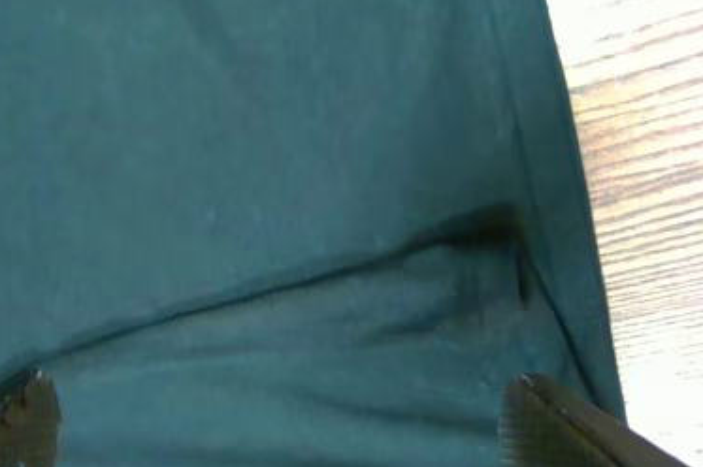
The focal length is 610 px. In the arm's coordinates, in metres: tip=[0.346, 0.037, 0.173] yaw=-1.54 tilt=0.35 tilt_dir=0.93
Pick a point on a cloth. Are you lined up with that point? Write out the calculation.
Cloth: at (146, 153)
Where the gripper would land: (396, 176)
Offset right in the image: about -0.122 m
Offset up in the image: about 0.004 m
Image right, in the arm's axes = (cos(yaw), sin(yaw)) = (cos(-1.54), sin(-1.54)) = (0.031, -1.000)
Image up, in the arm's axes = (-sin(yaw), cos(yaw)) = (1.000, 0.031)
Move = offset right * image right + offset up * image up = -0.122 * (0.031, -1.000) + 0.004 * (1.000, 0.031) = (0.000, 0.122) m
Target = tip + move = (0.346, 0.037) + (0.000, 0.122) = (0.346, 0.159) m
Distance to move = sqrt(0.000^2 + 0.122^2) = 0.122 m
Lined up (within 0.02 m)? 0.122 >= 0.02, so no
